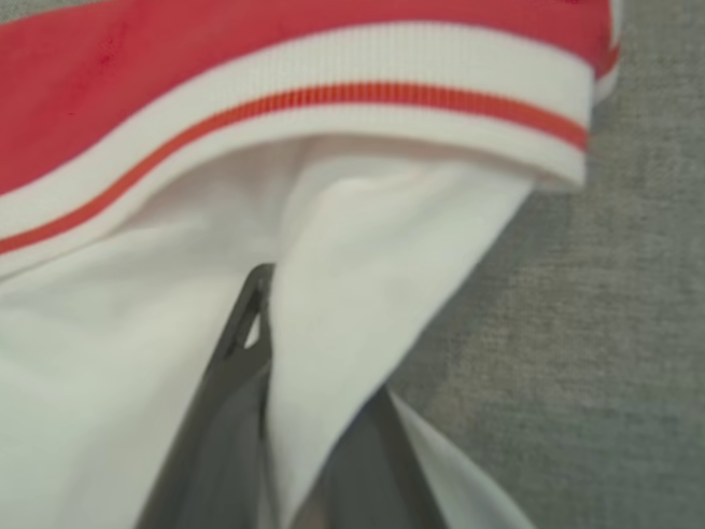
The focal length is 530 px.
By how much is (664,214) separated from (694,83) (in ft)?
0.079

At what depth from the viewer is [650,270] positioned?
0.093m

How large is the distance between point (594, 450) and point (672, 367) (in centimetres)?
1.8

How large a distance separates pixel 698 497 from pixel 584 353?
0.025 meters

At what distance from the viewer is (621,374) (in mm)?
92

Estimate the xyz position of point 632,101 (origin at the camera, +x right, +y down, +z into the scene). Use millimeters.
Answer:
(48, -28, 98)

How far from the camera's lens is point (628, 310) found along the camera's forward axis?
93 millimetres

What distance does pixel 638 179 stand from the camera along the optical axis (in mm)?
96

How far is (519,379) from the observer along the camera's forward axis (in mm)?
94

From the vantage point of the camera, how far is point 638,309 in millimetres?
93

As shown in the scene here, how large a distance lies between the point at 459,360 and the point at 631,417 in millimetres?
26

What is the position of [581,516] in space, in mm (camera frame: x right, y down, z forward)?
(35, 39, 89)

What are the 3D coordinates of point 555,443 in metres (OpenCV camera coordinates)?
(0.032, 0.028, 0.092)

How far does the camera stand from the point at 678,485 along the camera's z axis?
0.289 ft

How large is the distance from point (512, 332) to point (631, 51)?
54 mm

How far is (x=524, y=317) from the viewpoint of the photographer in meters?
0.095

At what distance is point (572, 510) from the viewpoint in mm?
90

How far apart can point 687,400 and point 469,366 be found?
0.104 feet
